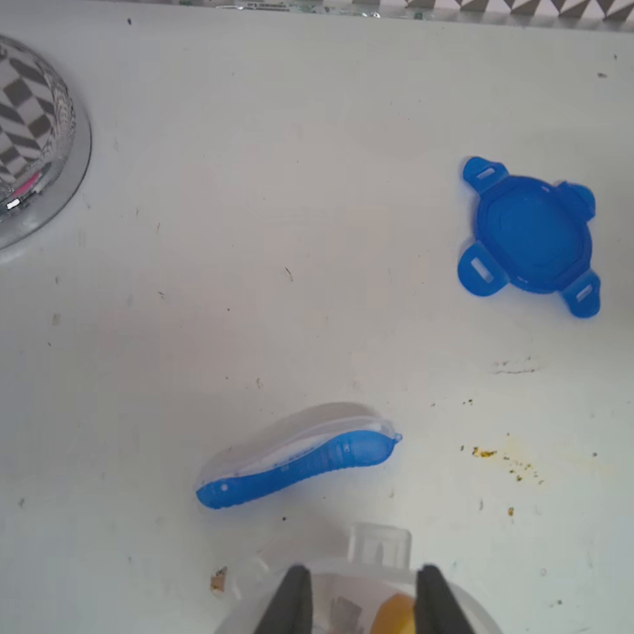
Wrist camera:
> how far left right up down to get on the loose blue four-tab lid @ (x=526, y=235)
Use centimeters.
Right 12.8cm and up 0.8cm
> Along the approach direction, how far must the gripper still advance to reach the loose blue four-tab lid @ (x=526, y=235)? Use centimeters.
23.6cm
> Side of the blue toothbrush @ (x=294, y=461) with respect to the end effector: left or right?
Left
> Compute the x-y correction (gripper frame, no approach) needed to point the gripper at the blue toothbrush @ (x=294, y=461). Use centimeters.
Left 2.5cm and down 7.3cm
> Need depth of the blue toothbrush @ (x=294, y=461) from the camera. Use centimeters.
22.9cm
